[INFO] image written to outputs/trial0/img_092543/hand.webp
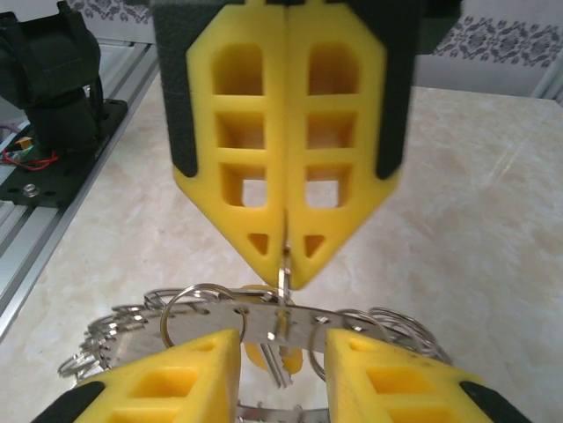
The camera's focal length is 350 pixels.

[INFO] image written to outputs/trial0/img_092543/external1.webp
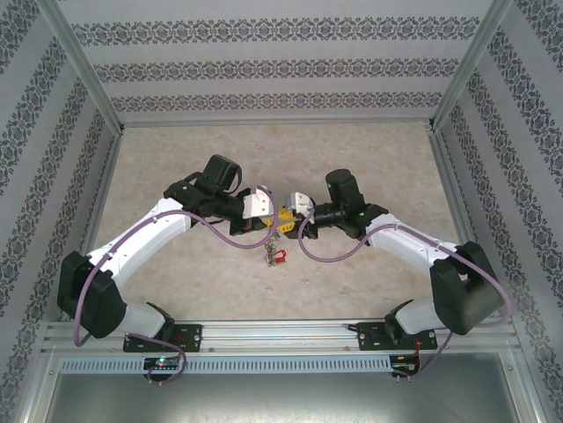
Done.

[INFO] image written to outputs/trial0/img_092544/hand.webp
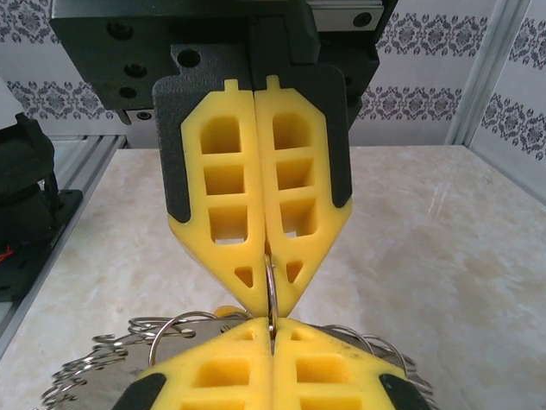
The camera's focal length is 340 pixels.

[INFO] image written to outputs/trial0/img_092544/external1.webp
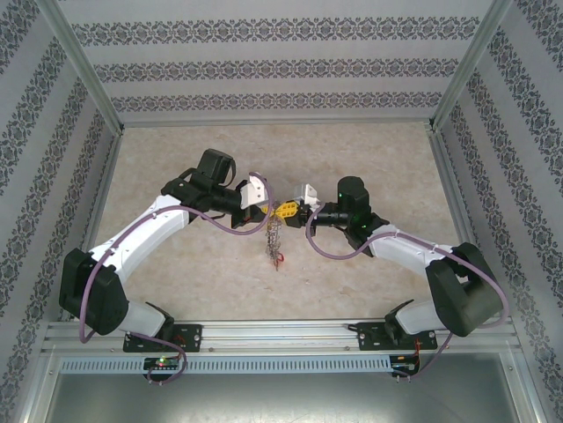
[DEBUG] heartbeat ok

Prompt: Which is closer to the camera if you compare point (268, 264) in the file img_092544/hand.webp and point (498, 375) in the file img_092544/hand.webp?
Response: It's point (268, 264) in the file img_092544/hand.webp.

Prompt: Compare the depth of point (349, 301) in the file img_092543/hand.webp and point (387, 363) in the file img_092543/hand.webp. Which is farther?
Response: It would be point (349, 301) in the file img_092543/hand.webp.

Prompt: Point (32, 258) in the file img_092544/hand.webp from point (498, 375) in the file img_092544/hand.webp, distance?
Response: Estimated: 48.6 centimetres.

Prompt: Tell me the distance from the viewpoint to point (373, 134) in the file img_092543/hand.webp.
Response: Around 7.2 centimetres.

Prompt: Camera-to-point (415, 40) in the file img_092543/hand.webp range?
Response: Around 6.5 centimetres.

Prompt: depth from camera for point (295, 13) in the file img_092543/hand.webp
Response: About 6.4 centimetres from the camera.

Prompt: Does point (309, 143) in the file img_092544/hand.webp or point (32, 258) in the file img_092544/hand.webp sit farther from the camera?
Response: Point (32, 258) in the file img_092544/hand.webp is the more distant one.

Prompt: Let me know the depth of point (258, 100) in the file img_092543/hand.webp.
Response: I'd say 7.0 centimetres.

